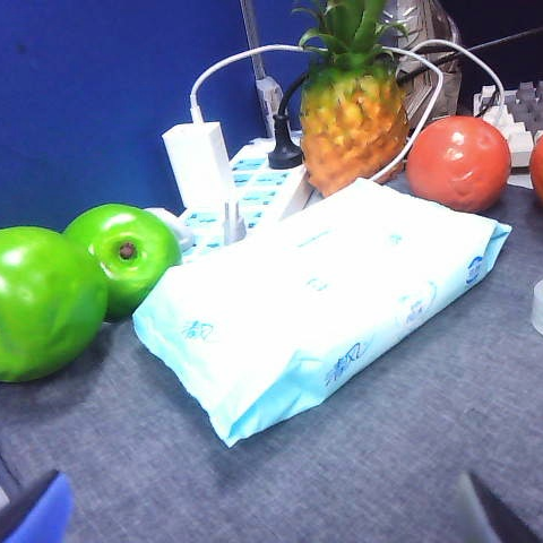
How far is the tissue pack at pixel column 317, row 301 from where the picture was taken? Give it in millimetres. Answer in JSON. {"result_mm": 268}
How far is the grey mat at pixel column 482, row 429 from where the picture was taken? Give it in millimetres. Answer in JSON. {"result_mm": 238}
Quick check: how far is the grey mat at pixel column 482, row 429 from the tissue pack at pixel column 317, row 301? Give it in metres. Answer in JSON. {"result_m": 0.100}
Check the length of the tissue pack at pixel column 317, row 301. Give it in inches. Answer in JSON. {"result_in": 8.4}
